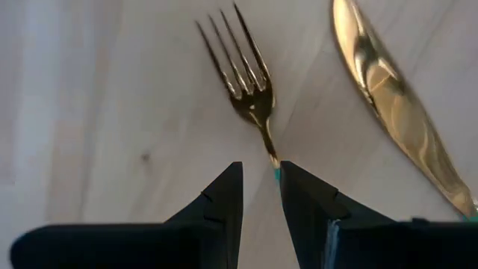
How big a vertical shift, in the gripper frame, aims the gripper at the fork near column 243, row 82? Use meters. 0.037 m up.
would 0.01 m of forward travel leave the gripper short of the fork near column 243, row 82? Yes.
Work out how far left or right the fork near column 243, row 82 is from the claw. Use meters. 0.008 m left.
